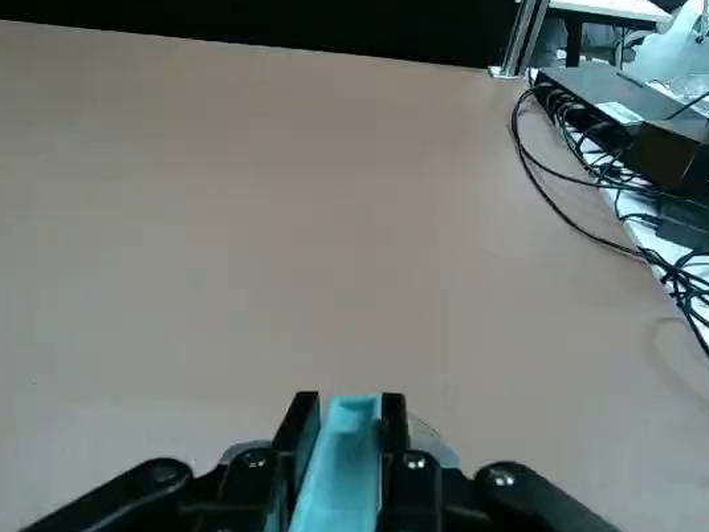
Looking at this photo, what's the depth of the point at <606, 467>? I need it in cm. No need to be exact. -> 41 centimeters
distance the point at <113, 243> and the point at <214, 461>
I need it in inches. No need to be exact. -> 11 inches
